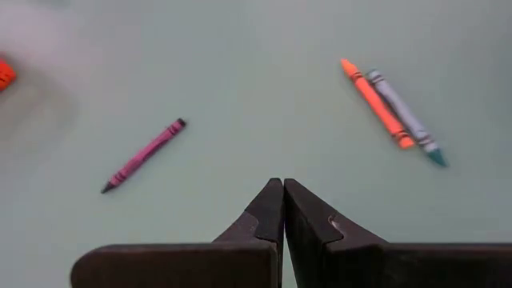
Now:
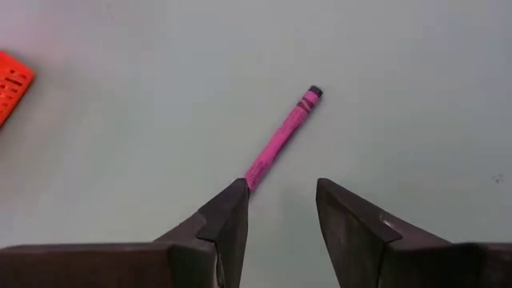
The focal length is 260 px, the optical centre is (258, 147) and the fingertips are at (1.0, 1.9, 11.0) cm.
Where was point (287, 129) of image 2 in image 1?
[157, 141]
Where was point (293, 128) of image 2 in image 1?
[160, 142]
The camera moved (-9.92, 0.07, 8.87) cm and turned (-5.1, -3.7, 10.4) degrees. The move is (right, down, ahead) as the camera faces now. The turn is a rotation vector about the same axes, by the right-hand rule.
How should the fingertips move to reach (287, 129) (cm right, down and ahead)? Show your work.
Match in image 1: (157, 141)
Lens distortion: small
Corrected for the turn = (157, 141) rotated by (5.1, 3.7, -10.4) degrees = (174, 135)
Disparity in x = 174 − 287 = -113 px
Pixels from centre = 174 − 258 = -84 px
Depth = (focal length × move right − pixels from centre × move ahead) ÷ disparity = (260 × (-9.92) − (-84) × 8.87) ÷ (-113) = (-2579.2 − (-745.08)) ÷ (-113) = -1834.12 ÷ (-113) = 16.2 cm
Right of the camera = (x − centre x) × depth ÷ focal length = (287 − 258) × 16.2 ÷ 260 = 1.8 cm
Down from the camera = (y − centre y) × depth ÷ focal length = (129 − 147) × 16.2 ÷ 260 = -1.1 cm
Offset = (right, down, depth) − fingertips = (1.8, -1.1, 16.2) − (1.0, 1.9, 11.0) = (0.8, -3.0, 5.2) cm
Would the fingertips close on that exact spot? no
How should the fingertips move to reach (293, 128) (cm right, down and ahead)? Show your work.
Match in image 1: (160, 142)
Lens distortion: small
Corrected for the turn = (160, 142) rotated by (5.1, 3.7, -10.4) degrees = (177, 135)
Disparity in x = 177 − 293 = -116 px
Pixels from centre = 177 − 258 = -81 px
Depth = (focal length × move right − pixels from centre × move ahead) ÷ disparity = (260 × (-9.92) − (-81) × 8.87) ÷ (-116) = (-2579.2 − (-718.47)) ÷ (-116) = -1860.73 ÷ (-116) = 16.0 cm
Right of the camera = (x − centre x) × depth ÷ focal length = (293 − 258) × 16.0 ÷ 260 = 2.2 cm
Down from the camera = (y − centre y) × depth ÷ focal length = (128 − 147) × 16.0 ÷ 260 = -1.2 cm
Offset = (right, down, depth) − fingertips = (2.2, -1.2, 16.0) − (1.0, 1.9, 11.0) = (1.2, -3.1, 5.0) cm
Would the fingertips close on that exact spot? no
